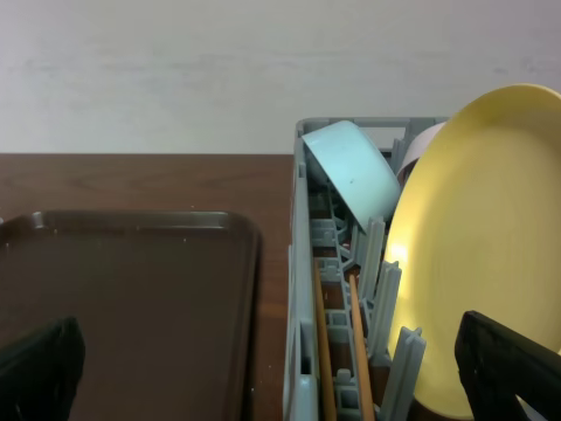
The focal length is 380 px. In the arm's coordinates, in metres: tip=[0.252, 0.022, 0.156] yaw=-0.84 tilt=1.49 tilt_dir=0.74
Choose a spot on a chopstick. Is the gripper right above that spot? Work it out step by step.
Chopstick: at (362, 364)
Spot straight below the gripper: below the picture
Gap right in the picture ≈ 0.061 m
Gap up in the picture ≈ 0.110 m
Picture right, in the arm's axes = (cos(yaw), sin(yaw)) = (cos(-0.84), sin(-0.84)) = (0.667, -0.745)
Picture up, in the arm's axes = (-sin(yaw), cos(yaw)) = (0.745, 0.667)
Move = gap right × picture right + gap up × picture up = 0.061 × (0.667, -0.745) + 0.110 × (0.745, 0.667) = (0.123, 0.028) m
New position = tip + move = (0.252, 0.022) + (0.123, 0.028) = (0.375, 0.050) m
Length of the move = √(0.123² + 0.028²) = 0.126 m
Lined up (within 0.02 m)? 0.126 ≥ 0.02, so no
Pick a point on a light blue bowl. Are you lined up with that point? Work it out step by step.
Light blue bowl: at (347, 153)
Spot straight below the gripper: below the picture
Gap right in the picture ≈ 0.070 m
Gap up in the picture ≈ 0.245 m
Picture right, in the arm's axes = (cos(yaw), sin(yaw)) = (cos(-0.84), sin(-0.84)) = (0.667, -0.745)
Picture up, in the arm's axes = (-sin(yaw), cos(yaw)) = (0.745, 0.667)
Move = gap right × picture right + gap up × picture up = 0.070 × (0.667, -0.745) + 0.245 × (0.745, 0.667) = (0.229, 0.111) m
New position = tip + move = (0.252, 0.022) + (0.229, 0.111) = (0.481, 0.133) m
Length of the move = √(0.229² + 0.111²) = 0.254 m
Lined up (within 0.02 m)? 0.254 ≥ 0.02, so no
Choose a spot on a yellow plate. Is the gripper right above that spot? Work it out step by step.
Yellow plate: at (507, 240)
Spot straight below the gripper: below the picture
Gap right in the picture ≈ 0.136 m
Gap up in the picture ≈ 0.113 m
Picture right, in the arm's axes = (cos(yaw), sin(yaw)) = (cos(-0.84), sin(-0.84)) = (0.667, -0.745)
Picture up, in the arm's axes = (-sin(yaw), cos(yaw)) = (0.745, 0.667)
Move = gap right × picture right + gap up × picture up = 0.136 × (0.667, -0.745) + 0.113 × (0.745, 0.667) = (0.175, -0.026) m
New position = tip + move = (0.252, 0.022) + (0.175, -0.026) = (0.427, -0.004) m
Length of the move = √(0.175² + (-0.026)²) = 0.177 m
Lined up (within 0.02 m)? 0.177 ≥ 0.02, so no
